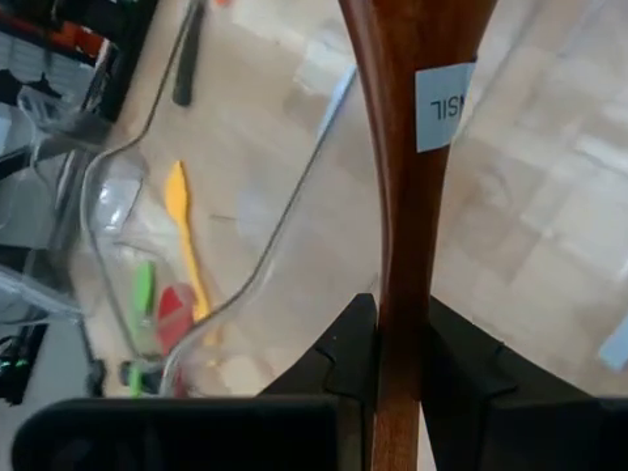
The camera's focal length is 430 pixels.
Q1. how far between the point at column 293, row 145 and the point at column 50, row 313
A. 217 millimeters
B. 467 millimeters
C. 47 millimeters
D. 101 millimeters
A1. B

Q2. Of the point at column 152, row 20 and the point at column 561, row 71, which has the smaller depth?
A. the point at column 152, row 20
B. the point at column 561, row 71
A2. B

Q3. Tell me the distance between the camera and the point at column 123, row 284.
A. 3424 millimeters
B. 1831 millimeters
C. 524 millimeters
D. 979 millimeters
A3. C

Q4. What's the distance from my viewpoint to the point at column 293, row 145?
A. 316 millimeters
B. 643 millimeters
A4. A

